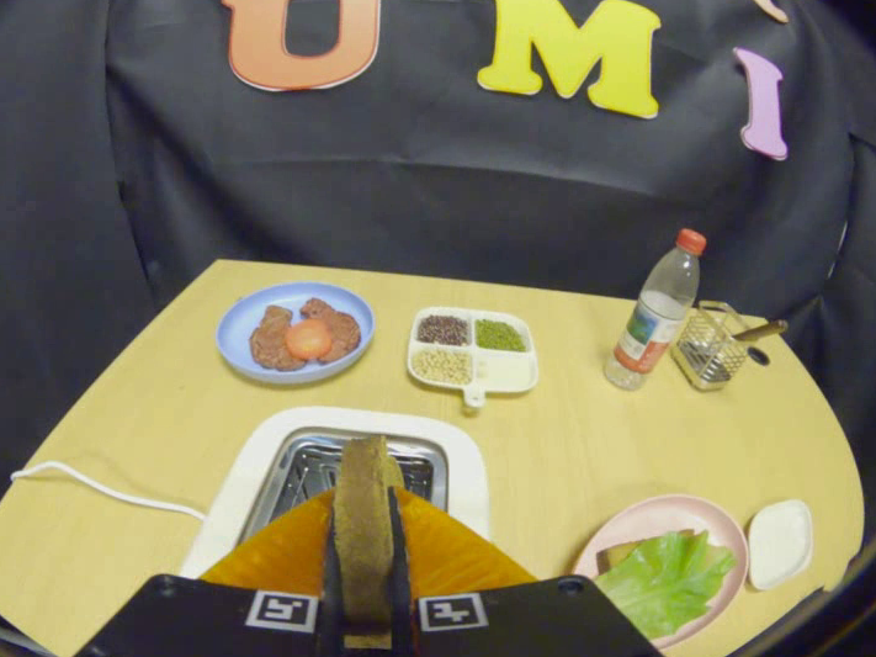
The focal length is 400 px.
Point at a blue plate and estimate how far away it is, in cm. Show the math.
Location: (235, 328)
Opposite edges: (218, 349), (374, 316)
Apparent size = √((374 − 218)² + (349 − 316)²) = 159 px
True size ≈ 20.7 cm
Distance from the camera = focal length × true size / apparent size = 400 × 20.7 / 159 = 52.1 cm
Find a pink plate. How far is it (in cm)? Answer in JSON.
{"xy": [657, 513], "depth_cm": 26.4}
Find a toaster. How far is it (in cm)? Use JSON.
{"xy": [463, 457], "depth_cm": 17.5}
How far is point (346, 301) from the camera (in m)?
0.55
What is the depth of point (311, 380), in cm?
43.1
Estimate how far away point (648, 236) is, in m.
0.66
